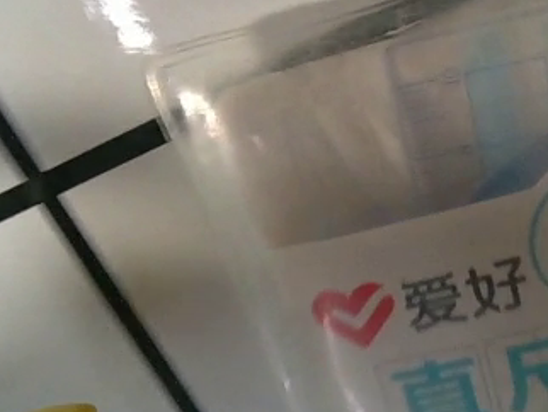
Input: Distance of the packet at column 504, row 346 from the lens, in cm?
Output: 9.9 cm
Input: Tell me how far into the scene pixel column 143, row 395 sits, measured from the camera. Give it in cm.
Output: 11.8 cm
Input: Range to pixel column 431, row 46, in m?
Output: 0.086 m
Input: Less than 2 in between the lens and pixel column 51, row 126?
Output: no
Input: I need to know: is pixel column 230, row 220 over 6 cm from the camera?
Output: yes
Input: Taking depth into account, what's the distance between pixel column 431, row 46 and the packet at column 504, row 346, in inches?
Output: 1.8 in
